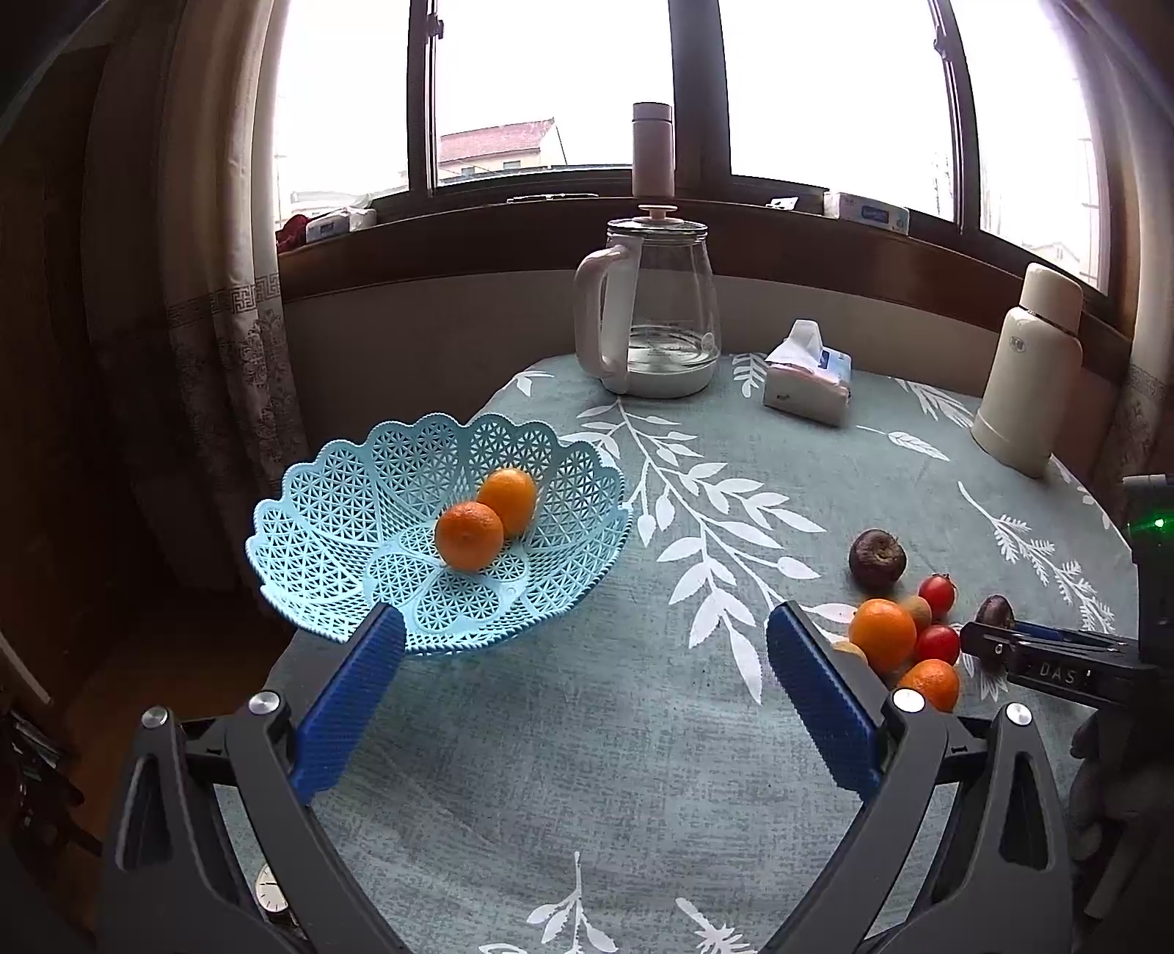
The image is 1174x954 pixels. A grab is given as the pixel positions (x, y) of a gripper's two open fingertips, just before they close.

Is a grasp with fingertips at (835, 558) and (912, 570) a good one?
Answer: Yes

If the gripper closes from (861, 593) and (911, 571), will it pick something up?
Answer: No

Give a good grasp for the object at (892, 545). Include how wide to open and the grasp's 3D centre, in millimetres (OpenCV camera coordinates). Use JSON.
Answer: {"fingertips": [[830, 561], [914, 564]], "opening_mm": 71, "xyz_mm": [196, 55, 254]}

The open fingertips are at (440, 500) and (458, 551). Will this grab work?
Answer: No

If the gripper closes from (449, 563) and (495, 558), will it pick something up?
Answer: No

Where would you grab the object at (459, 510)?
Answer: [[429, 565], [517, 556]]

